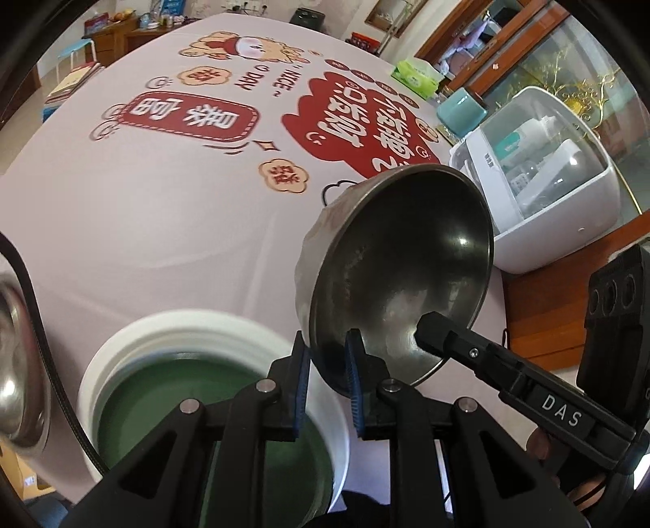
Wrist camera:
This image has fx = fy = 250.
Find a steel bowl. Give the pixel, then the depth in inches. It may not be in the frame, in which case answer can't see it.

x=402, y=264, 5.4 inches

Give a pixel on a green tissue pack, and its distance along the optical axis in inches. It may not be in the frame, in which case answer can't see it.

x=418, y=75, 19.8 inches

